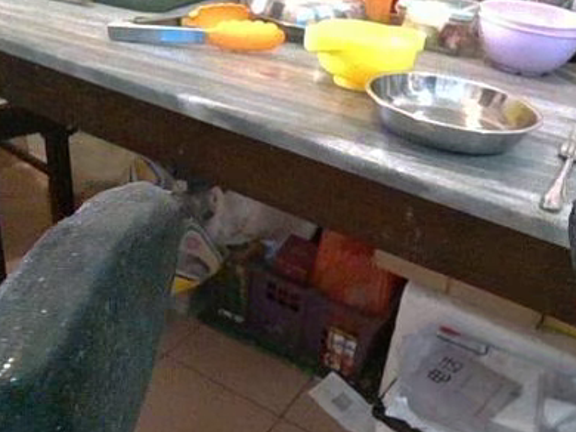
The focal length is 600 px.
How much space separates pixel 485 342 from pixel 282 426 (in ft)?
1.29

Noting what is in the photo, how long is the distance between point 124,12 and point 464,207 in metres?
0.56

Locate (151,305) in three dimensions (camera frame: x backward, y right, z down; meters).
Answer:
(-0.086, -0.019, 0.012)

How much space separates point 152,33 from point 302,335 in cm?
70.5

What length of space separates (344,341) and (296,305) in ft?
0.38

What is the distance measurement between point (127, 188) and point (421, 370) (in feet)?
2.81

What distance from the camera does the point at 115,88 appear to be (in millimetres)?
571

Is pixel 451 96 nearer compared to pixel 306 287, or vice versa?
pixel 451 96

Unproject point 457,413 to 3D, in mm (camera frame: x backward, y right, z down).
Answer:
(-819, 233, 270)

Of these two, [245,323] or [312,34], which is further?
[245,323]

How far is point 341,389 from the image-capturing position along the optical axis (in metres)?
1.14

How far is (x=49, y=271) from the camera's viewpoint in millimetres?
70

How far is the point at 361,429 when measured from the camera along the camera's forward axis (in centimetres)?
107.9

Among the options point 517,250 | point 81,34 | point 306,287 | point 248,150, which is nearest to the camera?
point 517,250

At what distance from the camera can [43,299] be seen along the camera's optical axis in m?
0.07

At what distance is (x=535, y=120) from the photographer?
0.50 metres

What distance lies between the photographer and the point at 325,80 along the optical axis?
2.051 ft

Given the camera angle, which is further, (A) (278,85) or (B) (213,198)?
(B) (213,198)

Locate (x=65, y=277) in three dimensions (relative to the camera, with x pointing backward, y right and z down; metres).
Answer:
(-0.069, -0.024, 0.007)

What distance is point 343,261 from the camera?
43.40 inches

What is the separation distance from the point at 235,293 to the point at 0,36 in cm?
72.8

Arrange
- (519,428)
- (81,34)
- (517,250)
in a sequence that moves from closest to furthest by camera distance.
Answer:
(517,250) → (81,34) → (519,428)

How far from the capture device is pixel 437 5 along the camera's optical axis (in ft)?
2.62
